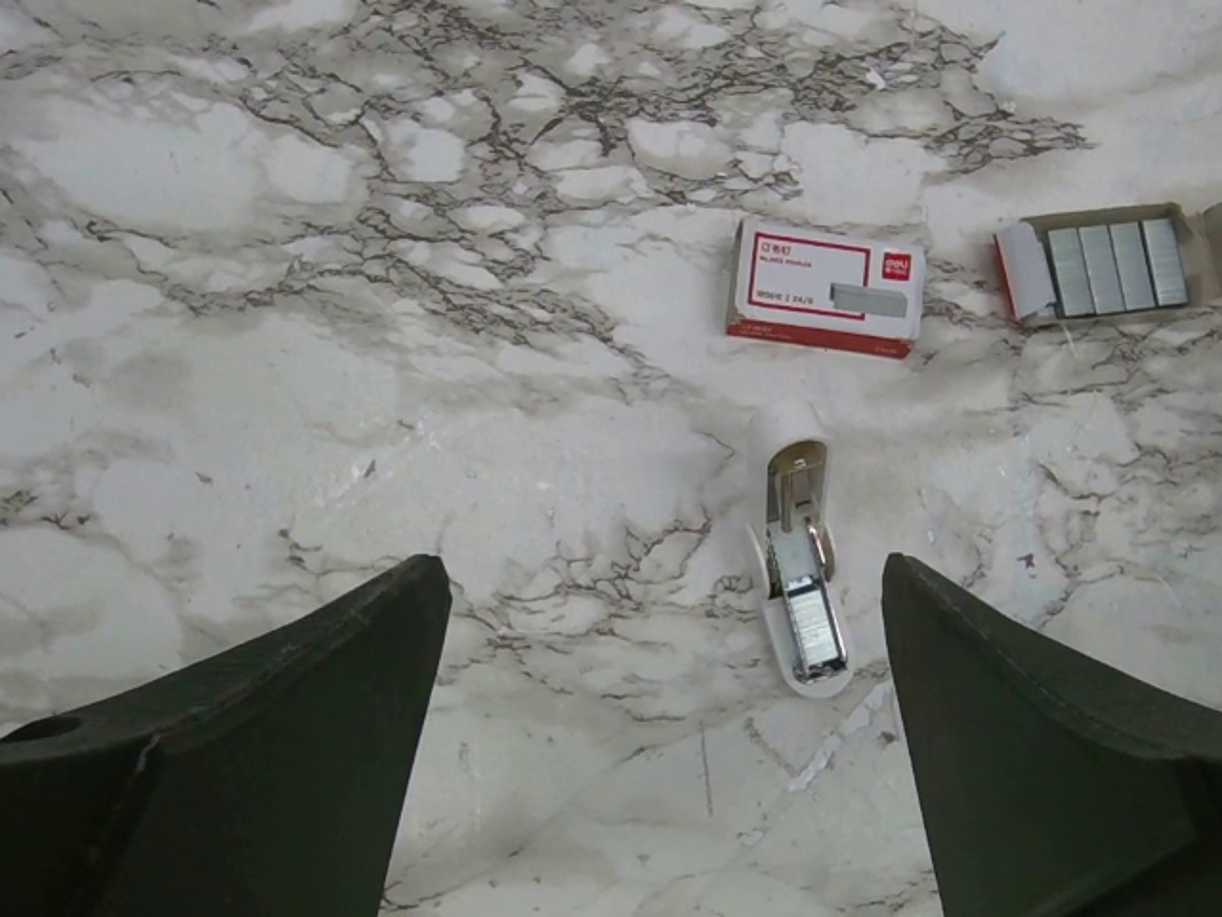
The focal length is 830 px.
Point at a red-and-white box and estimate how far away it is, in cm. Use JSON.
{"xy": [827, 287], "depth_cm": 29.4}
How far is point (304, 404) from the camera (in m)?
0.29
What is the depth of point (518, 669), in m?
0.28
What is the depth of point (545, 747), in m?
0.28
